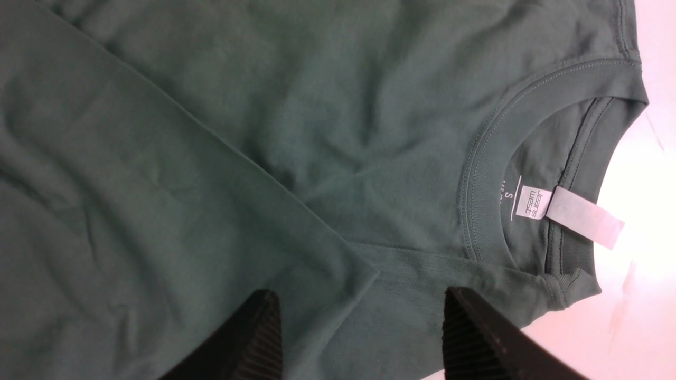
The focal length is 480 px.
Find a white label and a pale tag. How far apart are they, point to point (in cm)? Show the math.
White label: pixel (533, 203), depth ≈ 31.5 cm
Pale tag: pixel (583, 219), depth ≈ 31.0 cm
Gap across the image ≈ 3.2 cm
Depth gap = 31.5 - 31.0 = 0.5 cm
Total distance = √(gap across the image² + depth gap²) = √(3.2² + 0.5²) = 3.2 cm
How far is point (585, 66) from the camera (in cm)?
31.8
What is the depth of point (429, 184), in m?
0.304
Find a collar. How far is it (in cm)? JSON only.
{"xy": [484, 169], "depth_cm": 31.0}
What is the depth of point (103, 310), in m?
0.273
